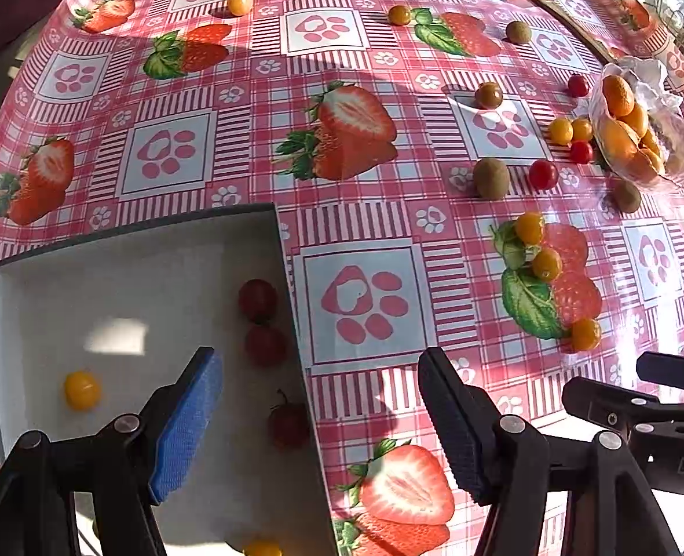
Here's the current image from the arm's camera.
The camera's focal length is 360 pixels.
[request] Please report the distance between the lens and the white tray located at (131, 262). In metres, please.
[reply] About 0.198 m from the camera.
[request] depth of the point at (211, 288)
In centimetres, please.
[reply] The camera is 19.8 cm from the point at (211, 288).
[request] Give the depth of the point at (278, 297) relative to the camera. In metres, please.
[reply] Around 0.195 m.
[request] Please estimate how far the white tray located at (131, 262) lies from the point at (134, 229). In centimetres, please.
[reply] 3.3 cm
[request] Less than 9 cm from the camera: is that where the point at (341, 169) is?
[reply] No
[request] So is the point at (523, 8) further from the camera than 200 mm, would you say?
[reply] Yes
